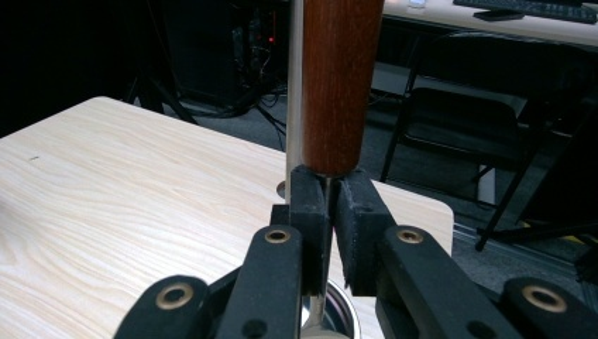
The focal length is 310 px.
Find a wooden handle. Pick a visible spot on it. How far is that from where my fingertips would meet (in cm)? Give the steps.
Where the fingertips would meet: pixel (322, 187), depth: about 11.2 cm
Wooden handle: pixel (342, 21), depth: about 7.1 cm
Forward = object depth - fingertip depth = 7.1 - 11.2 = -4.1 cm
Right of the fingertips: about 0.1 cm
Down from the fingertips: about -4.1 cm
Straight-line distance = sqrt(forward^2 + right^2 + down^2) = sqrt((-4.1)^2 + 0.1^2 + (-4.1)^2) = 5.8 cm
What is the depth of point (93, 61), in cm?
132.3
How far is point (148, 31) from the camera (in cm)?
146.2
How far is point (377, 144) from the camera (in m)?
1.69
